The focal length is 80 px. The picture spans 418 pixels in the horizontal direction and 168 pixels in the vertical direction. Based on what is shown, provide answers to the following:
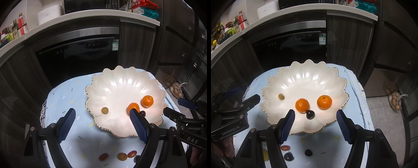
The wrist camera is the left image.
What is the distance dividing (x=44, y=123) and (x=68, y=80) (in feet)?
0.806

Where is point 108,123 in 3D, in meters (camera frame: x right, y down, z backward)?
(0.018, 0.107, -0.223)

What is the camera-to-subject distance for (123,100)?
29.3 centimetres

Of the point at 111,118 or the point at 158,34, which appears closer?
the point at 111,118

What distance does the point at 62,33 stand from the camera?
343 millimetres

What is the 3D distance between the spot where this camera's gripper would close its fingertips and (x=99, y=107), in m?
0.140

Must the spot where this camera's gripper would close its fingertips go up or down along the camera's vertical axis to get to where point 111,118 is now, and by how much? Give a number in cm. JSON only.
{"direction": "down", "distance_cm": 6.5}

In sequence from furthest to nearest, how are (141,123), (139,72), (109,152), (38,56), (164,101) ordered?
(38,56)
(139,72)
(164,101)
(109,152)
(141,123)

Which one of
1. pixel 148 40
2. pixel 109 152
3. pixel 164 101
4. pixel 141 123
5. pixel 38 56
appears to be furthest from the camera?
pixel 148 40

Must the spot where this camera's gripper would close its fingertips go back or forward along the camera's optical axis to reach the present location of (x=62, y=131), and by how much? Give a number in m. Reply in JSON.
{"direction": "back", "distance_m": 0.064}

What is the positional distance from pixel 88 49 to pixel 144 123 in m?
0.512

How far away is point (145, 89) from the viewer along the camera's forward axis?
0.999 ft

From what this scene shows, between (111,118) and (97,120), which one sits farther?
(111,118)

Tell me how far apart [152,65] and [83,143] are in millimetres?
777

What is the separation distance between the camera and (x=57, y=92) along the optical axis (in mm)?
334

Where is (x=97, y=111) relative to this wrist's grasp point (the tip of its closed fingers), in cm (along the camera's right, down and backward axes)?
(-1.6, 3.9, -11.3)

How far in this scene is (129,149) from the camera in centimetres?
17.5

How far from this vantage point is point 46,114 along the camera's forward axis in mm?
250

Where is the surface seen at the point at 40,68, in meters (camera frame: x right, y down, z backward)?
(-0.469, -0.149, -0.455)

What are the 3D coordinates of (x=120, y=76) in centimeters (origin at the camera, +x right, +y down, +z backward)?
(8.0, -5.1, -33.9)

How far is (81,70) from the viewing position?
58.0 centimetres

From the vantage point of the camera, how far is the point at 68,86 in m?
0.359

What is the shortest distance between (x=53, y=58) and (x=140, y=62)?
70.9cm

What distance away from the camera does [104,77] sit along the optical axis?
318 millimetres

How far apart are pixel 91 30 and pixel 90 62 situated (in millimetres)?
232

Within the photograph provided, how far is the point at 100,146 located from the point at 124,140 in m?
0.076

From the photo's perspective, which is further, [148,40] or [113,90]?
[148,40]
